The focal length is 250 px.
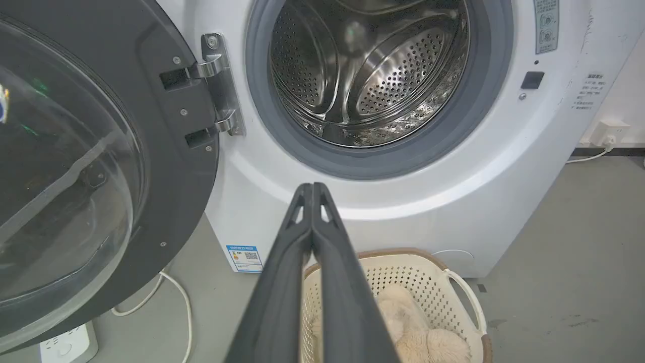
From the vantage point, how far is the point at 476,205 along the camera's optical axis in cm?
42.1

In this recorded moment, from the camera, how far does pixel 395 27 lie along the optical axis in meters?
0.61

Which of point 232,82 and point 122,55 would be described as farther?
point 232,82

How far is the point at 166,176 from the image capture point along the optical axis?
30.9 cm

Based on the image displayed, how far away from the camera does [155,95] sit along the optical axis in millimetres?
265

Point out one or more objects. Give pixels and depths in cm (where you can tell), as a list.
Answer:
- bear (402, 313): 44.2 cm
- basket (402, 262): 51.2 cm
- label (245, 257): 57.3 cm
- door (101, 150)

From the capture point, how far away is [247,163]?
1.380 feet

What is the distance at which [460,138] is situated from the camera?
36.7cm

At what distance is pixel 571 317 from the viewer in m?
0.51

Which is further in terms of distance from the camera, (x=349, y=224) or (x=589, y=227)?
(x=589, y=227)

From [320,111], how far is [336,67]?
0.13 m

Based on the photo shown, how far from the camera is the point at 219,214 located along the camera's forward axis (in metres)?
0.48

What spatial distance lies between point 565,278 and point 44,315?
37.89 inches

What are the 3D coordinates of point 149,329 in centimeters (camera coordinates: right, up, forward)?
(-38.6, -35.5, 55.0)

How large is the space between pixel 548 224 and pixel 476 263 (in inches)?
15.28

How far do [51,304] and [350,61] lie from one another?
72.0 cm

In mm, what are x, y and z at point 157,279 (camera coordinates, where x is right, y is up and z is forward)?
(-429, -278, 649)

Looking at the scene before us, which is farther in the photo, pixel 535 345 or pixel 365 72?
pixel 365 72
